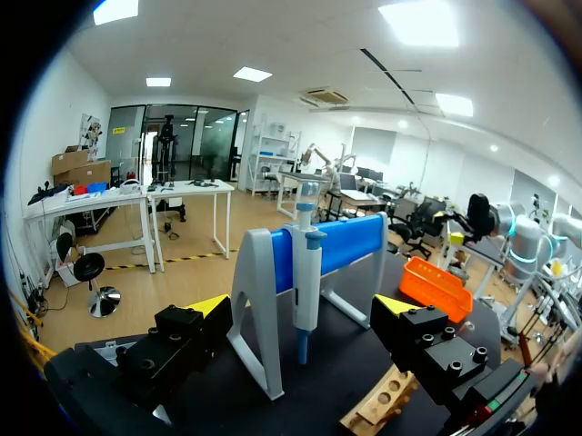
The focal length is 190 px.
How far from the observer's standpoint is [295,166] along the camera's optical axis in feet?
16.292

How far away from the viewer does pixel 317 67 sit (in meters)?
2.223

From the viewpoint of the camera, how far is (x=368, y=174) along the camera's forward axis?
5.574 m

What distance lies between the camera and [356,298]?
518mm

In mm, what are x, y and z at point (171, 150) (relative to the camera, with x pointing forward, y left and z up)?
(2257, 1944, 1165)

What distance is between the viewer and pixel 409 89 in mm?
2079

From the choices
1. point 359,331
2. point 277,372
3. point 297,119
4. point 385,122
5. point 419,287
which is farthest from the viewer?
point 297,119

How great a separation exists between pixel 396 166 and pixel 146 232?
5.773 metres

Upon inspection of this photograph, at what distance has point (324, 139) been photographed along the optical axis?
541.9 centimetres

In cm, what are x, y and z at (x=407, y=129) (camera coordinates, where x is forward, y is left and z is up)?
(406.0, -283.1, 260.2)

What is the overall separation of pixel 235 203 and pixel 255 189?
3.109ft

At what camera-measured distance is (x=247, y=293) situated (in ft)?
0.657

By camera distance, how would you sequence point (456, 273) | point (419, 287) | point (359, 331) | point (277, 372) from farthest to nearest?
1. point (456, 273)
2. point (419, 287)
3. point (359, 331)
4. point (277, 372)

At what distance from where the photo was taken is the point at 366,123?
4.934m

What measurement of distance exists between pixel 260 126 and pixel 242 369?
4865 mm

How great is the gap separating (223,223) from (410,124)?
4.581 meters

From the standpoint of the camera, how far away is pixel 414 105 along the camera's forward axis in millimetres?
2620

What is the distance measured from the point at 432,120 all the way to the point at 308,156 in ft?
9.008

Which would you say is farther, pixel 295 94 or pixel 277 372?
pixel 295 94

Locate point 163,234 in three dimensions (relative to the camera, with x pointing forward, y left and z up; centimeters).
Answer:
(202.1, 176.1, -9.2)

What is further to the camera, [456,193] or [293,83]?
[456,193]

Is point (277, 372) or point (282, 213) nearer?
point (277, 372)

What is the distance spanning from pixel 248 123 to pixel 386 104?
10.761ft
